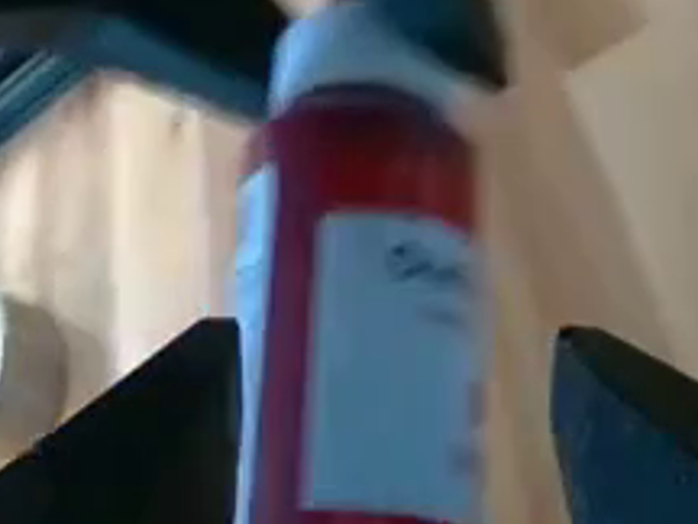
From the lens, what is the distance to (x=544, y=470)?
0.303m

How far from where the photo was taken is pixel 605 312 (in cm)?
31.2

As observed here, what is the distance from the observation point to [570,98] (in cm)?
35.5

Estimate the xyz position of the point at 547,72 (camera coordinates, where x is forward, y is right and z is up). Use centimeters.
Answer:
(36.7, 7.0, 6.7)

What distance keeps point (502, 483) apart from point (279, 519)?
19.7cm

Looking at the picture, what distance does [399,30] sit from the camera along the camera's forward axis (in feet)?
0.501

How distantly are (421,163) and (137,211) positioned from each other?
0.374m

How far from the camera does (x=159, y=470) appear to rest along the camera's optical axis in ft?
0.240

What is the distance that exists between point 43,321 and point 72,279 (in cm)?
2.8

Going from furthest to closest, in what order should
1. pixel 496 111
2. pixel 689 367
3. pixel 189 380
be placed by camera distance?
pixel 496 111 > pixel 689 367 > pixel 189 380

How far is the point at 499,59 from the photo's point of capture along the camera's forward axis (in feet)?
0.530

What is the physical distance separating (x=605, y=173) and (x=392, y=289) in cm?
21.4

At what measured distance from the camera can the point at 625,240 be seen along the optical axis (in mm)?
318

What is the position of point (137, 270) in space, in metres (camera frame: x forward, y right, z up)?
(0.478, -0.097, -0.003)

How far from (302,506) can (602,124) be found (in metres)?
0.246

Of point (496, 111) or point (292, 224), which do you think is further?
point (496, 111)

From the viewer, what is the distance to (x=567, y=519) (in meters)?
0.292

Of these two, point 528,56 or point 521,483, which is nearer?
point 521,483

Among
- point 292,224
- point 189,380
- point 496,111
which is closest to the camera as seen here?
point 189,380

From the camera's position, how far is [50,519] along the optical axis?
0.066 m

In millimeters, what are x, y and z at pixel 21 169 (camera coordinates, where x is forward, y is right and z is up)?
(602, -191, 54)

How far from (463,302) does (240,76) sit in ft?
0.177

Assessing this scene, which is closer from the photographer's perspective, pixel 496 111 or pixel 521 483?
pixel 521 483
